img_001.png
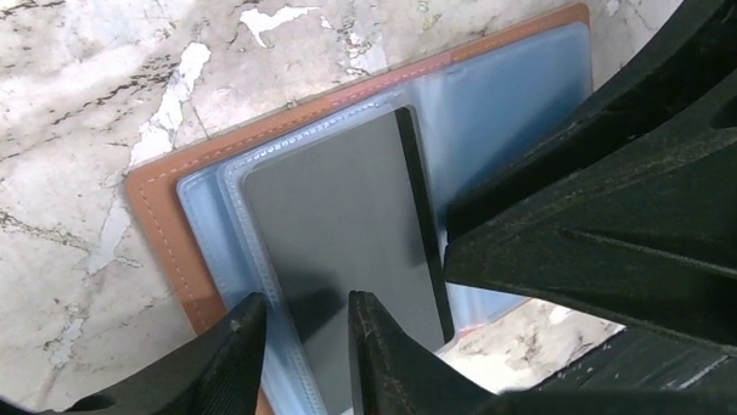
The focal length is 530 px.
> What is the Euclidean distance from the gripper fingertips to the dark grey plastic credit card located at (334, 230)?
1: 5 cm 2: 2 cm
2
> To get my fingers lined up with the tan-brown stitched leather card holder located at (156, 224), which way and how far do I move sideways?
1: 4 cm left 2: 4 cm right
1
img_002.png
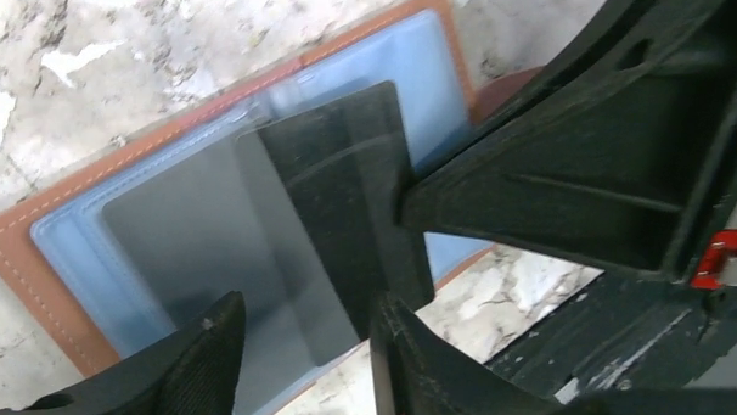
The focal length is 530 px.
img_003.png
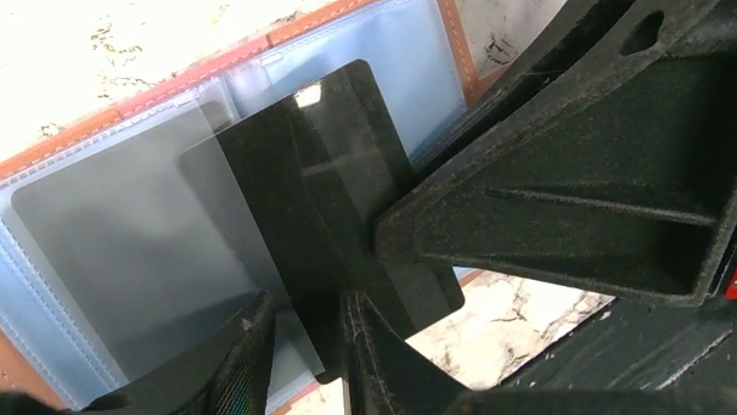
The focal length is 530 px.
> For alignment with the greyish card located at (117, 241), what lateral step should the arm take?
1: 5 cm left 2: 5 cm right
1
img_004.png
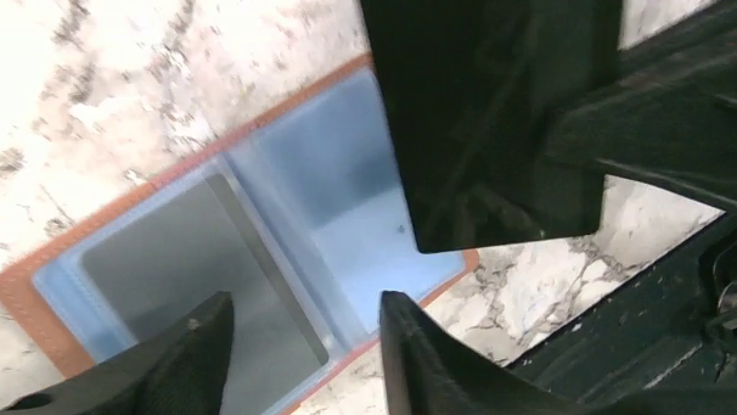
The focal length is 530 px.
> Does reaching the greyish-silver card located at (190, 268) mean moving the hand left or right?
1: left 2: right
1
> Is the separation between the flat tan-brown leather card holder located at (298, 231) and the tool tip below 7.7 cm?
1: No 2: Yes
2
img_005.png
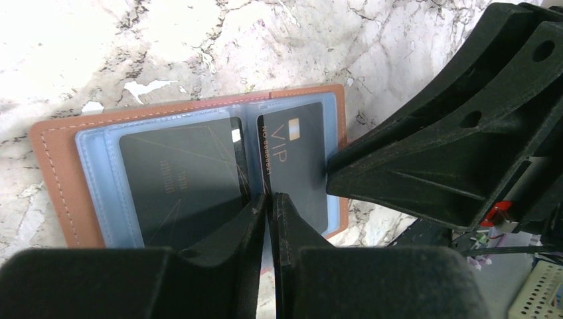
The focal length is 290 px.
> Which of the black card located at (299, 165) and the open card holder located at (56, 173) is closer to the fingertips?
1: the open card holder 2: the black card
2
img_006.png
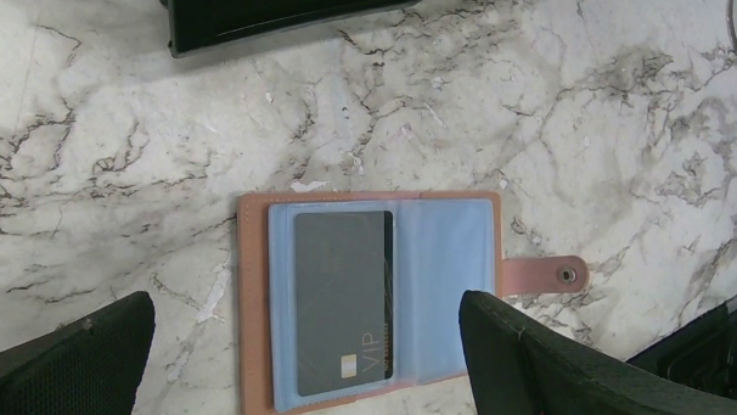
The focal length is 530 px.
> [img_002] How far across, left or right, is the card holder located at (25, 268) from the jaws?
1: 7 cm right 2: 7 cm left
2
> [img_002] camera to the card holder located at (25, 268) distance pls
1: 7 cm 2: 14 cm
2
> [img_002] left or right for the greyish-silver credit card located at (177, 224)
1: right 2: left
2
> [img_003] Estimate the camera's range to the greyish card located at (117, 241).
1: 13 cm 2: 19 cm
1
